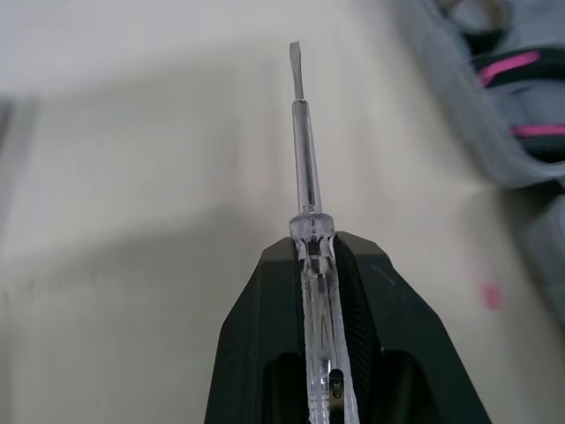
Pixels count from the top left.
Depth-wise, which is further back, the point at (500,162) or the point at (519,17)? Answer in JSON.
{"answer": "point at (519,17)"}
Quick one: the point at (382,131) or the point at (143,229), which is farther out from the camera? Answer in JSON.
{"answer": "point at (382,131)"}
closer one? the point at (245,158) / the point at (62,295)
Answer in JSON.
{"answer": "point at (62,295)"}
